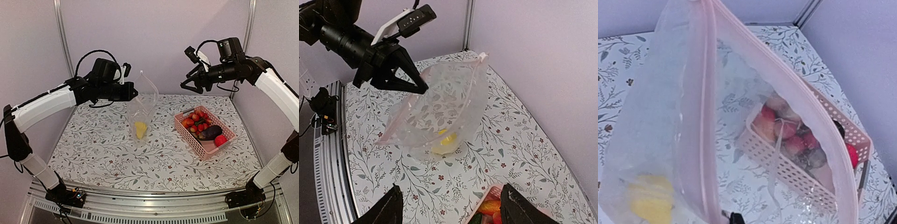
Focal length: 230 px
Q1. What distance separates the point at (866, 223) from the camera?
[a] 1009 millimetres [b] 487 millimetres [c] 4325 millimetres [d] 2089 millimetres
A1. b

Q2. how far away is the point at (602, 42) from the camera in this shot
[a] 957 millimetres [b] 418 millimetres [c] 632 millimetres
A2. b

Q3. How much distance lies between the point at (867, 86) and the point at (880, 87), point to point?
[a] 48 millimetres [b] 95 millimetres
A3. a

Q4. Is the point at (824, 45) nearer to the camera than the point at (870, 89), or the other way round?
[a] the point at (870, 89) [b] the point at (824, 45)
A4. a

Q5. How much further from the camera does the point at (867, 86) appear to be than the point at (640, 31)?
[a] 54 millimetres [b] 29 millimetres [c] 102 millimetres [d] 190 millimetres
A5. d

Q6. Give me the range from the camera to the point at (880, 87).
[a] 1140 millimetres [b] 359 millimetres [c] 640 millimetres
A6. c

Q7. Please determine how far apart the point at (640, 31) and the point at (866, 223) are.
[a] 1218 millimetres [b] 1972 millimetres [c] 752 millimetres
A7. c

